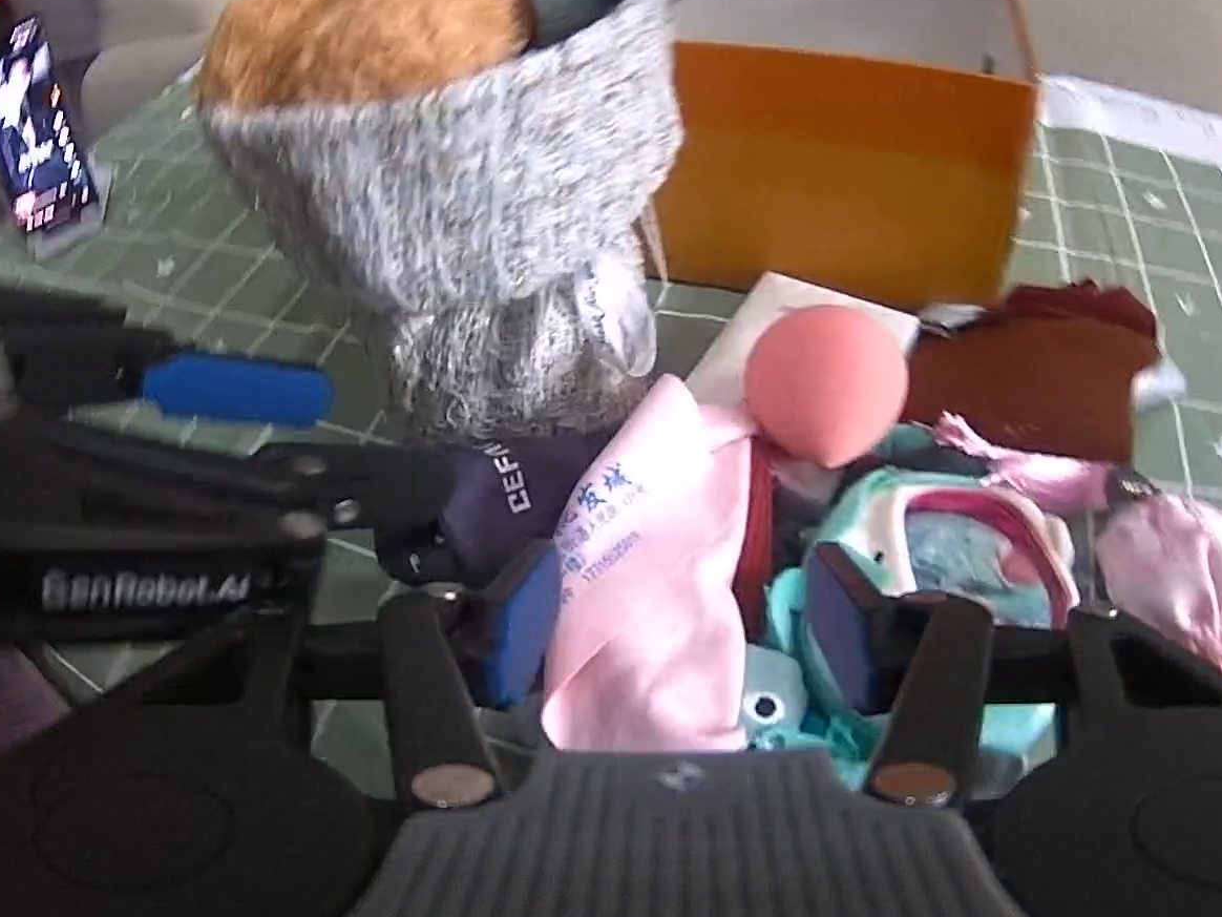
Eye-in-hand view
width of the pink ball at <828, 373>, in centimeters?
Best guess: 4.9 centimeters.
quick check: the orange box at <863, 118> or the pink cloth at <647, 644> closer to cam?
the pink cloth
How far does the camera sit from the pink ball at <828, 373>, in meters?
Roughly 0.238 meters from the viewpoint.
